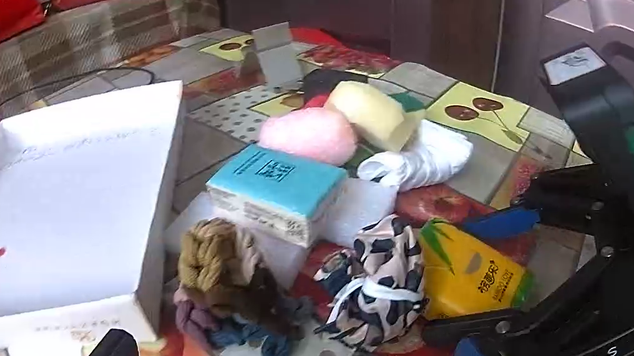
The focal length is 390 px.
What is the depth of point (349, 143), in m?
0.265
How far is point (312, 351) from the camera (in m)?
0.194
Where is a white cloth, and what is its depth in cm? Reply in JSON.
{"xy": [437, 151], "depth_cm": 27.1}
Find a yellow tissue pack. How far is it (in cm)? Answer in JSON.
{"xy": [468, 278], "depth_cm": 18.3}
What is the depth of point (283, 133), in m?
0.263
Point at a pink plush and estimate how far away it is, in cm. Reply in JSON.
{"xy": [322, 134], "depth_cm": 25.6}
